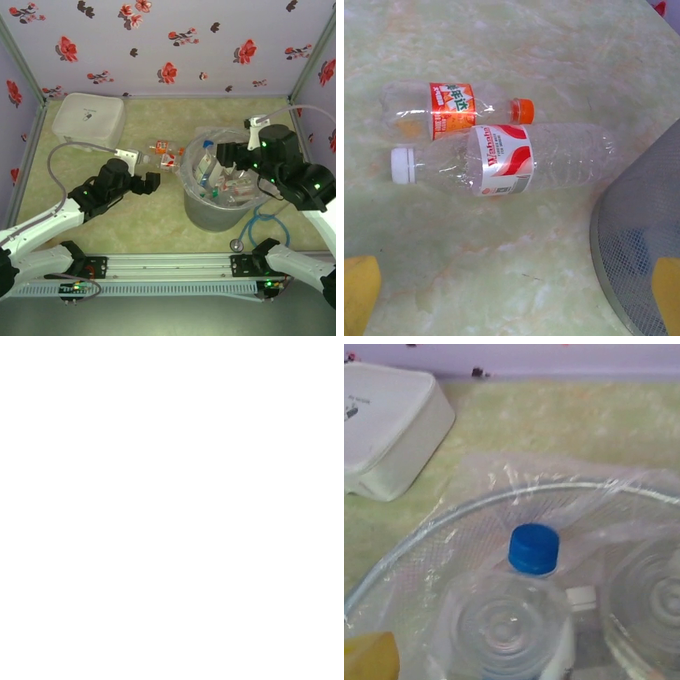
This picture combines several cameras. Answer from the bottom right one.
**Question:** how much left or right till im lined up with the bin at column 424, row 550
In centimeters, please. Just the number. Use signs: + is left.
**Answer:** +6.7

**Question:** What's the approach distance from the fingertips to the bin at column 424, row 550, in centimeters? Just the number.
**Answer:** 10.8

